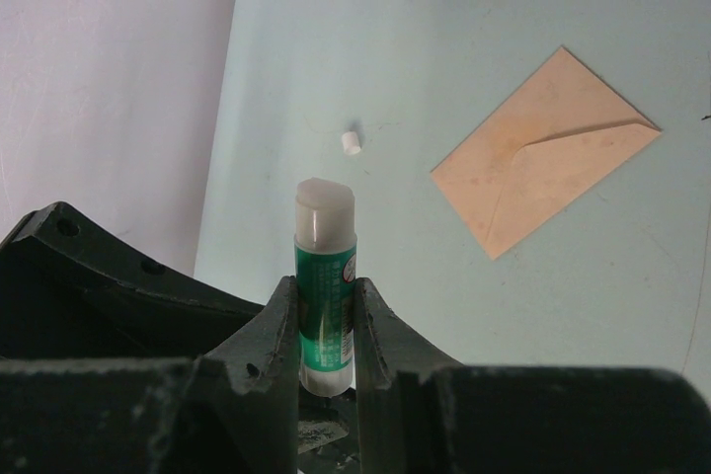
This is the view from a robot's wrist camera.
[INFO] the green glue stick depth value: 12.7cm
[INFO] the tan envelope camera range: 36.8cm
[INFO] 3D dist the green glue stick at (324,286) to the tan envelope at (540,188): 30.9cm
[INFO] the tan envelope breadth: 11.2cm
